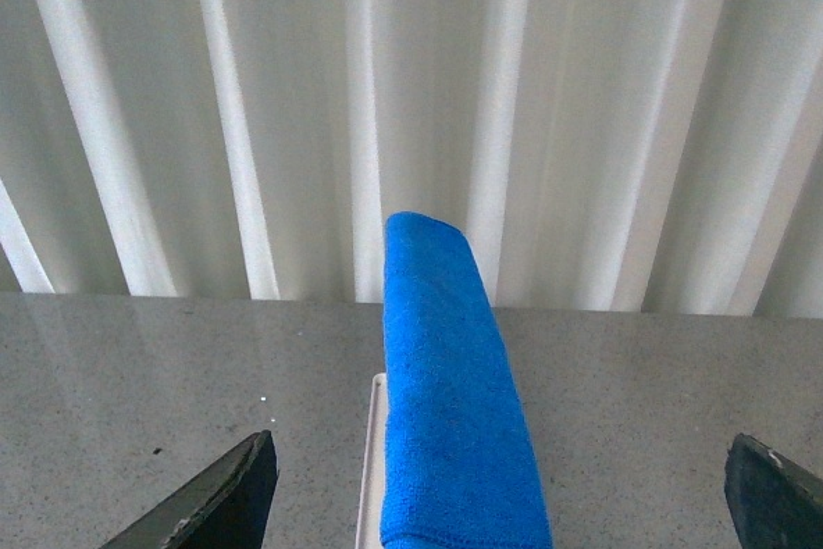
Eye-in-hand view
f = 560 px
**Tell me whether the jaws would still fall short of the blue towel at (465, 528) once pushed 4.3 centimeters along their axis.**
Yes.

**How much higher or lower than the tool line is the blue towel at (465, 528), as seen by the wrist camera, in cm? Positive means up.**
-13.0

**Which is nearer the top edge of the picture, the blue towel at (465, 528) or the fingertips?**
The fingertips.

